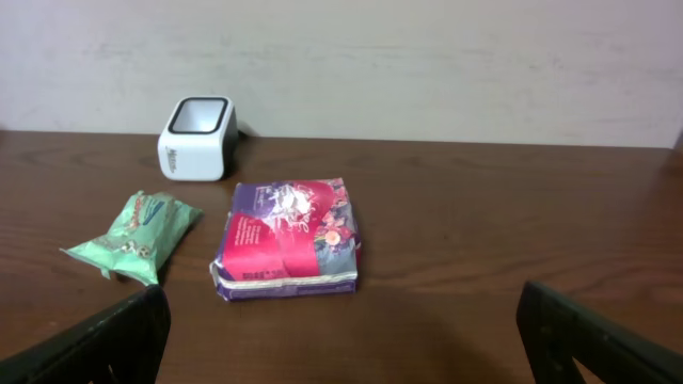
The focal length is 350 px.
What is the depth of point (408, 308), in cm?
29.9
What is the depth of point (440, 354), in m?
0.262
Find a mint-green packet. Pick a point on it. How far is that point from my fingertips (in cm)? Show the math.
Where the fingertips would meet: pixel (337, 317), depth ≈ 9.5 cm
Mint-green packet: pixel (129, 252), depth ≈ 30.9 cm
Ahead = object depth − fingertip depth = 30.9 − 9.5 = 21.4 cm
Right of the fingertips ≈ -18.7 cm
Down from the fingertips ≈ 2.1 cm
Distance = √(ahead² + right² + down²) = √(21.4² + (-18.7)² + 2.1²) = 28.5 cm
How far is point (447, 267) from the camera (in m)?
0.343
